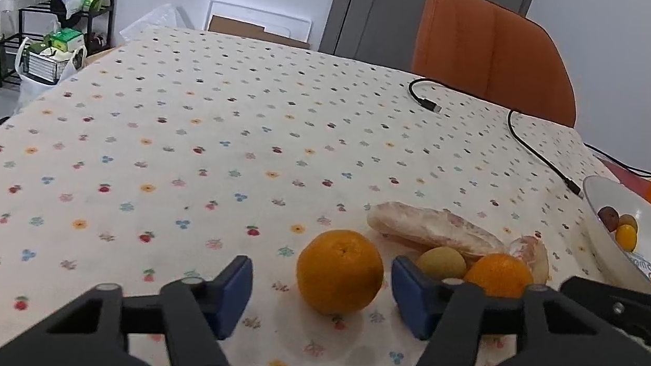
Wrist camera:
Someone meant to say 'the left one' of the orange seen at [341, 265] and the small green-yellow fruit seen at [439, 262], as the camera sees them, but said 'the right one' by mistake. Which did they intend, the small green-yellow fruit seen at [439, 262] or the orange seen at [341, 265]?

the orange

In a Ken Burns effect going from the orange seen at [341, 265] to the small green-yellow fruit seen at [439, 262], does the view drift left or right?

right

